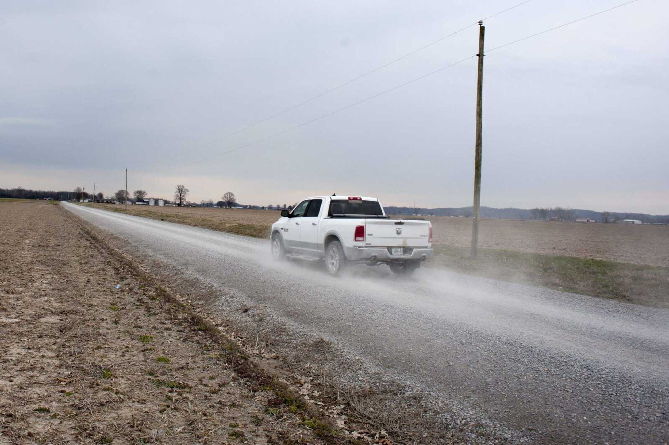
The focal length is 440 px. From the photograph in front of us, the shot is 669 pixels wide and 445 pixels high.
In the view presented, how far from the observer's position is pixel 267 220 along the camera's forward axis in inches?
2347

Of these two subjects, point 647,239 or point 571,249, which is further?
point 647,239

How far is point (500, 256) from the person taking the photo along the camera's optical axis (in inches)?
618

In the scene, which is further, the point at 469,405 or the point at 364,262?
the point at 364,262

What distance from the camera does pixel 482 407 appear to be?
12.9ft

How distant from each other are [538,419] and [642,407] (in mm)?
1024

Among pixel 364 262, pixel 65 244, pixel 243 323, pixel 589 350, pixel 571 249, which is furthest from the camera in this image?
pixel 571 249

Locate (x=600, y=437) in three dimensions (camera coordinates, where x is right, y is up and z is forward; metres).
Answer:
(2.06, -1.66, 3.44)

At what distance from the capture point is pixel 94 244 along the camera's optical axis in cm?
1770

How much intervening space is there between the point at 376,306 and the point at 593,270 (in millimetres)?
8604

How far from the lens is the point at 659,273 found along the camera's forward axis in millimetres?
12219

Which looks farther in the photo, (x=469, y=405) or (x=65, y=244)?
(x=65, y=244)

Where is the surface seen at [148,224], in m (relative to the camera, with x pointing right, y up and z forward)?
(-13.73, -0.16, 32.81)

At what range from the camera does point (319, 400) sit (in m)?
4.15

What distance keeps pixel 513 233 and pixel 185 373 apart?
4992 centimetres

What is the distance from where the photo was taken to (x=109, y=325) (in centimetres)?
623

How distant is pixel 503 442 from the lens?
3.41m

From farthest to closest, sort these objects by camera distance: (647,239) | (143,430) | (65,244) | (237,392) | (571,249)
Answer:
(647,239) → (571,249) → (65,244) → (237,392) → (143,430)

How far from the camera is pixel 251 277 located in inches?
402

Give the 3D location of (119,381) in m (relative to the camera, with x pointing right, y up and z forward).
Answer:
(-2.08, -1.53, 4.29)

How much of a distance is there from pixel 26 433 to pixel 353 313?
457cm

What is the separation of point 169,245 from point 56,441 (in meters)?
14.7

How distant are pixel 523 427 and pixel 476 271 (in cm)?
974
